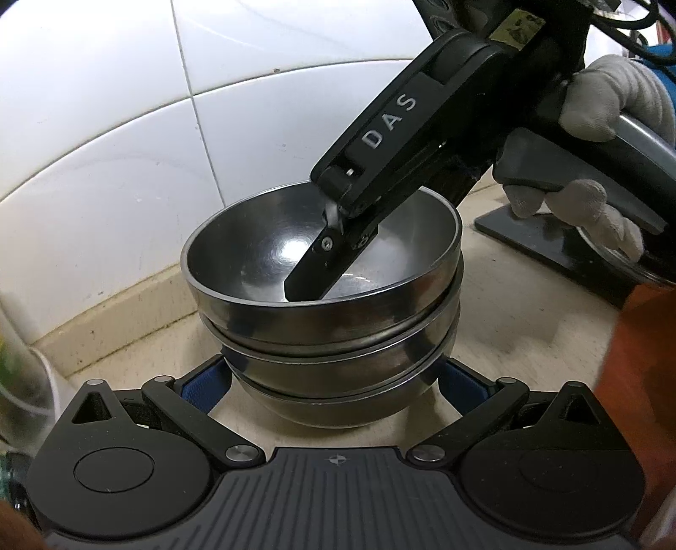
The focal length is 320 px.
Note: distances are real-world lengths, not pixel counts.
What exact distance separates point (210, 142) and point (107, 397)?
0.252 m

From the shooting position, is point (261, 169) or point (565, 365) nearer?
point (565, 365)

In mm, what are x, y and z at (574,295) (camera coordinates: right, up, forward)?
(204, -12, 218)

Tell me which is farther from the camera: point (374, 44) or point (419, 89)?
point (374, 44)

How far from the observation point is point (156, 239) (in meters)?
0.266

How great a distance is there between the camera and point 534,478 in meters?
0.043

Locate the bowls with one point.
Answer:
(325, 313)

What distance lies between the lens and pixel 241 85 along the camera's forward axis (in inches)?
9.59

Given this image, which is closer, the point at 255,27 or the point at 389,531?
the point at 389,531

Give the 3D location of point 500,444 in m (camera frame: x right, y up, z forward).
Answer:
(0.036, -0.036, 0.057)

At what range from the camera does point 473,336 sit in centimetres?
21.9

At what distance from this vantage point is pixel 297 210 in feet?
0.599

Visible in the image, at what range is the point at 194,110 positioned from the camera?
0.234 m

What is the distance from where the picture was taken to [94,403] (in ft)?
0.227

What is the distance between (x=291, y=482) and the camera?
51 mm

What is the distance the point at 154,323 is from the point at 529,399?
0.321 m

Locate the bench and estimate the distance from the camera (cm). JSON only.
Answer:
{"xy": [507, 339], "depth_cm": 20.8}

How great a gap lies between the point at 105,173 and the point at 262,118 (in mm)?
158

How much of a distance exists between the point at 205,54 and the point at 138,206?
15.4cm
